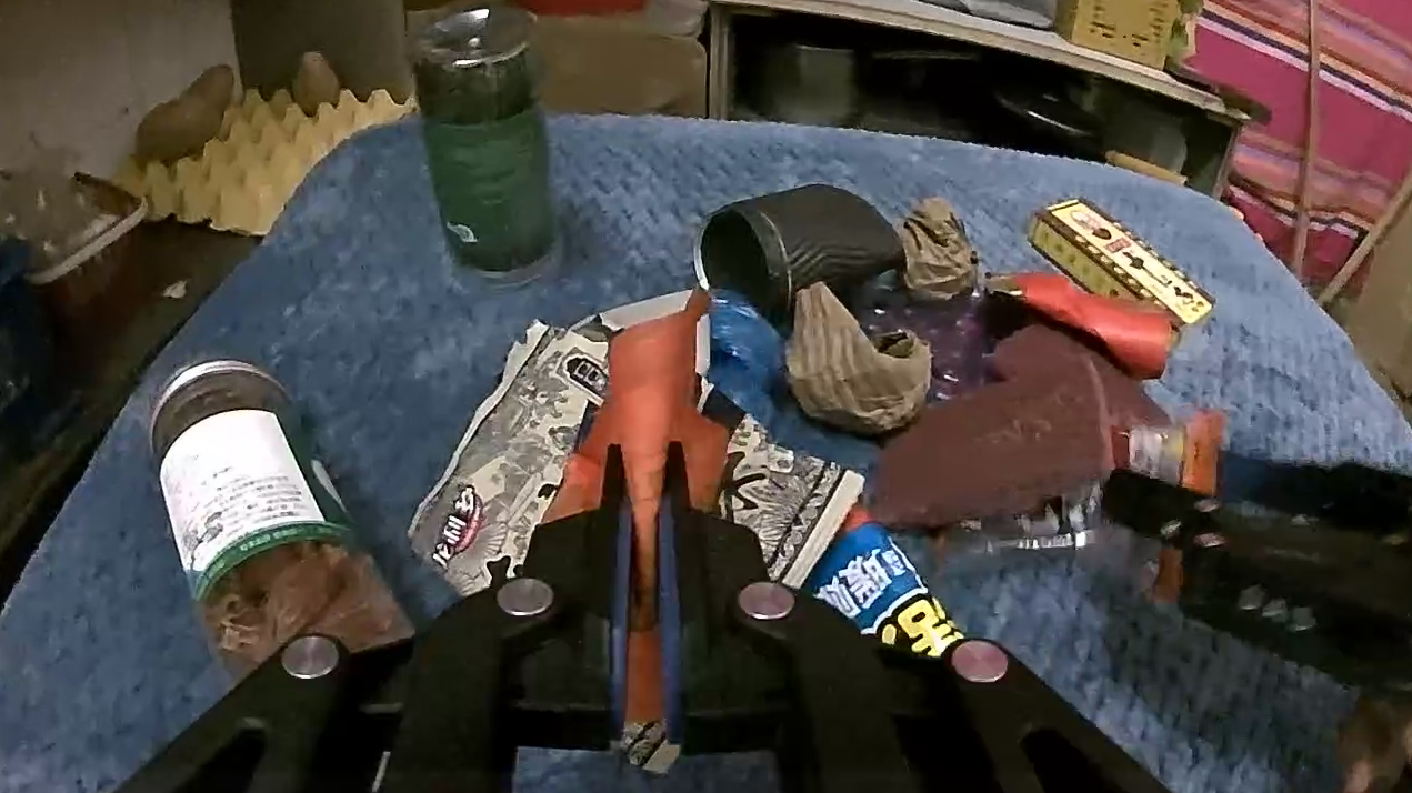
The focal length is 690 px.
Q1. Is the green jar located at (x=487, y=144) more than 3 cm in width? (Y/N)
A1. Y

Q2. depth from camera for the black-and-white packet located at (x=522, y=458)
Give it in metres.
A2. 0.199 m

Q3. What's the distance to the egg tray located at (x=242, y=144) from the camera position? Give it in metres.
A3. 0.634 m

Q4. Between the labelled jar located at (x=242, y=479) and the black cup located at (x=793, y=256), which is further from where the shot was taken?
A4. the black cup

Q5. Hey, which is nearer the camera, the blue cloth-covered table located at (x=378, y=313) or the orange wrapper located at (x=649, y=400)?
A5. the orange wrapper

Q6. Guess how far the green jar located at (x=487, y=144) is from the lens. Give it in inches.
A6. 10.7 in

